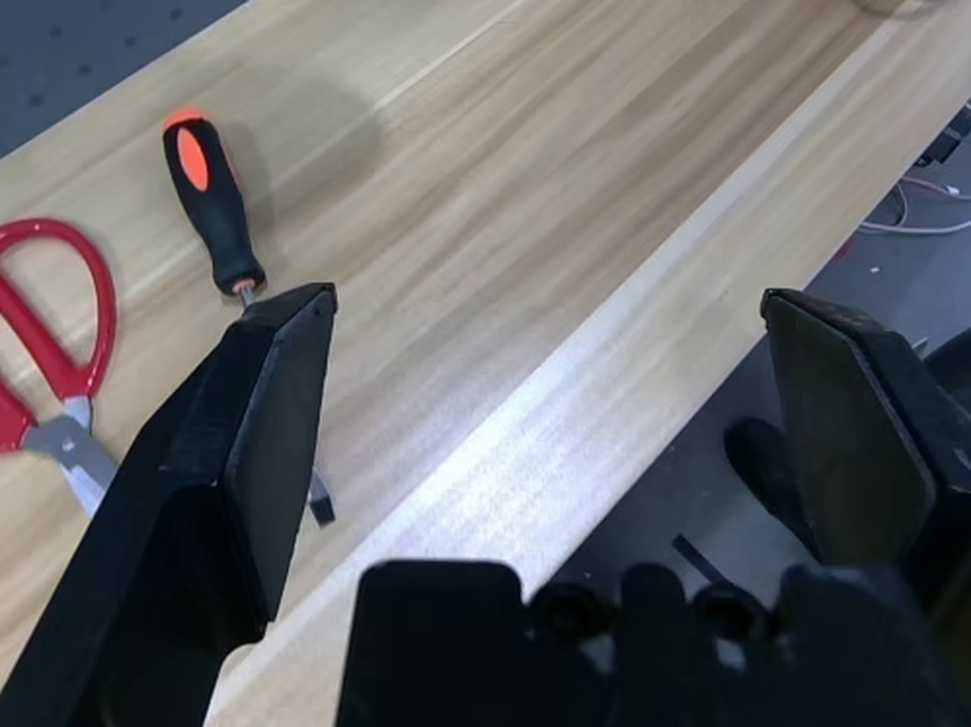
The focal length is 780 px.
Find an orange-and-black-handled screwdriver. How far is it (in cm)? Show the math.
Position in the image: (207, 188)
Endpoints: (188, 217), (240, 197)
Apparent size = √((240 - 188)² + (217 - 197)²) = 56 px
Actual size ≈ 2.2 cm
Distance = focal length · actual size / apparent size = 780 · 2.2 / 56 = 30.6 cm
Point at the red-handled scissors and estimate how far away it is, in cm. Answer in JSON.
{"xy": [59, 437], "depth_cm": 27.3}
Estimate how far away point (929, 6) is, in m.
0.374
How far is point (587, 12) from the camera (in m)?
0.376
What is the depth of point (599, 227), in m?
0.317
